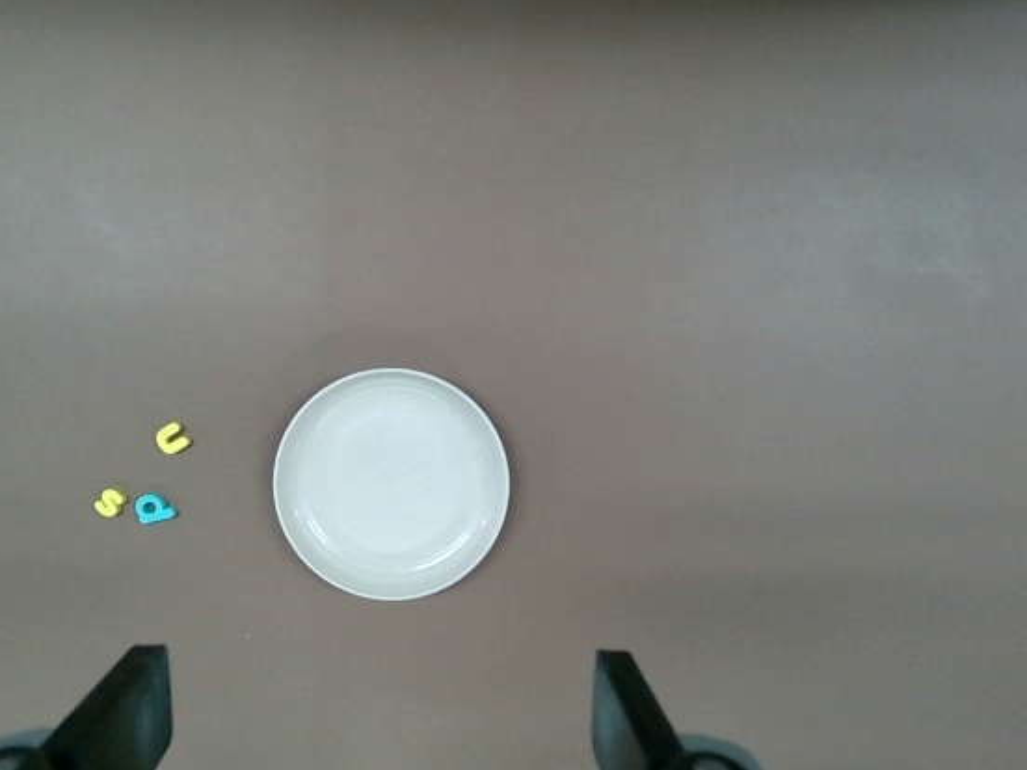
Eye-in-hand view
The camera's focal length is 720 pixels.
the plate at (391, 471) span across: 19.8 cm
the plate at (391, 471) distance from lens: 62.0 cm
